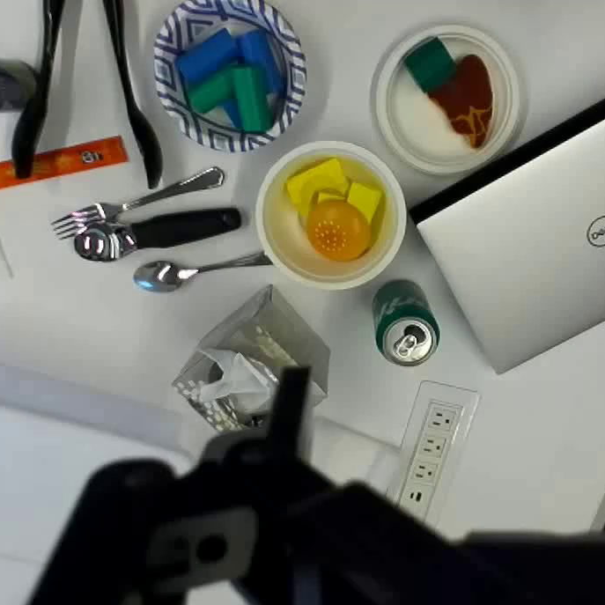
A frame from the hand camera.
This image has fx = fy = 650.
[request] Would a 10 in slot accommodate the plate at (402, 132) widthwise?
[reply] yes
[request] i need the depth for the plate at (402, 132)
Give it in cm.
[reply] 68.6 cm
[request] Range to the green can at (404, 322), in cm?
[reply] 63.2 cm
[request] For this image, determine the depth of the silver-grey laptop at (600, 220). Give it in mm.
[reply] 682 mm
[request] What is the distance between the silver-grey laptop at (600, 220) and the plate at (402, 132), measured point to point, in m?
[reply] 0.229 m
